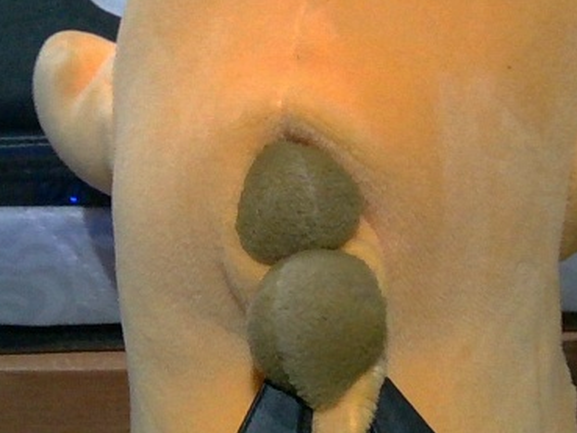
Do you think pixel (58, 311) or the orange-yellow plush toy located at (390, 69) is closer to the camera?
The orange-yellow plush toy located at (390, 69) is nearer.
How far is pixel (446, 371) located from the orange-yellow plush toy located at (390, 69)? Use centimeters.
I'd say 4.6 cm.
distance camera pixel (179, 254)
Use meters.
0.093 m.
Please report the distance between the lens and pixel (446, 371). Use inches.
I'd say 3.8 in.
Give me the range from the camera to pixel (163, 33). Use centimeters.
The depth is 10.1 cm.
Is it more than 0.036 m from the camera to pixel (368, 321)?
yes
